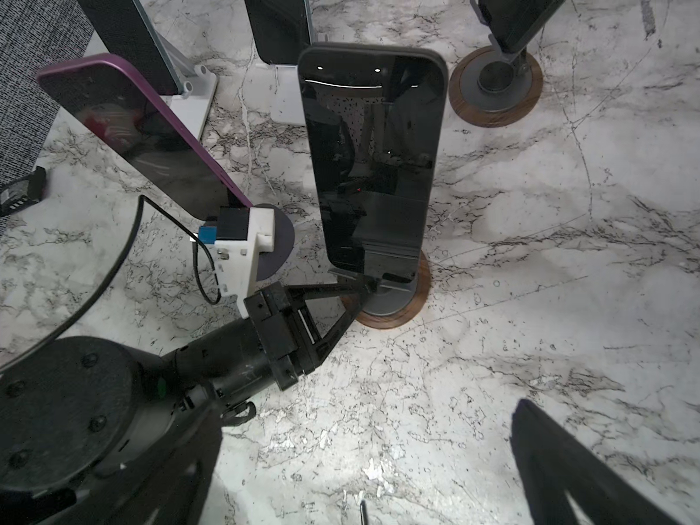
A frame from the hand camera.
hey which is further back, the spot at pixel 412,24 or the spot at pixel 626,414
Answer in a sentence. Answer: My answer is the spot at pixel 412,24.
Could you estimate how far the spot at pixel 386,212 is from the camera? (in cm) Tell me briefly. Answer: Roughly 19 cm.
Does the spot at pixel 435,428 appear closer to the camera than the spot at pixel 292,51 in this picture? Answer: Yes.
